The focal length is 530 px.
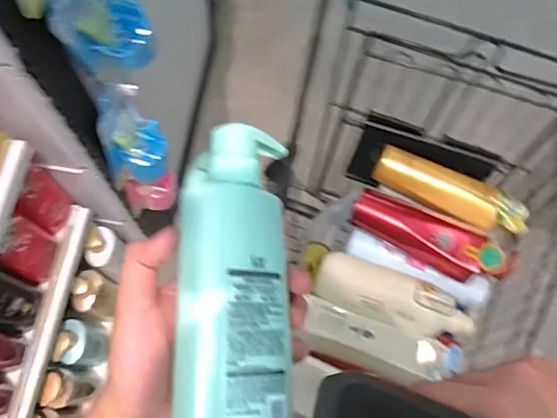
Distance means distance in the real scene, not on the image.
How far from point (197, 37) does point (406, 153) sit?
785 millimetres

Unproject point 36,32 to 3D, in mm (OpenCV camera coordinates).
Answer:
(-246, -180, 530)

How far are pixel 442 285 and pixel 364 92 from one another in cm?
32.3

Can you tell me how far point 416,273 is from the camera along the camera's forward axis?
84.5cm

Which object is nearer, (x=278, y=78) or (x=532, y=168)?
(x=532, y=168)

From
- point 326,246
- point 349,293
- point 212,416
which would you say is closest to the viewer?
point 212,416

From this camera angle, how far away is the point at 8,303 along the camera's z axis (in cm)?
79.4

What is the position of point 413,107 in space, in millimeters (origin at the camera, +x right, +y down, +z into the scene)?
(206, -155, 812)

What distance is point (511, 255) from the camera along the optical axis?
842 mm

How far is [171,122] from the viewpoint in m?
1.36

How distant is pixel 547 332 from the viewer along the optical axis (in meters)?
1.40

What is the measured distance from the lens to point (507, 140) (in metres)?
0.86

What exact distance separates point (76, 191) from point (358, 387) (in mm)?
879

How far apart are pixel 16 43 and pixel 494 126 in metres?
0.69

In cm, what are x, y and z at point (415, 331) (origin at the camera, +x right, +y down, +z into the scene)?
(20.6, 18.6, 80.6)

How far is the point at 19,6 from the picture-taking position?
1.504ft

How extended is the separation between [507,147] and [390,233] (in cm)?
24.2

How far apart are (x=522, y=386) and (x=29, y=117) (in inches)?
25.99

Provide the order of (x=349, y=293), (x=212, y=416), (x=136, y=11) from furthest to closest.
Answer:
1. (x=349, y=293)
2. (x=136, y=11)
3. (x=212, y=416)

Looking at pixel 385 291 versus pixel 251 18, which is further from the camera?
pixel 251 18

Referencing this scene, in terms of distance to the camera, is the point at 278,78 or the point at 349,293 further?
the point at 278,78

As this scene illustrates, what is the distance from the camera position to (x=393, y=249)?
843 millimetres

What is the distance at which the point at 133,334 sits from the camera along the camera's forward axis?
1.002 feet
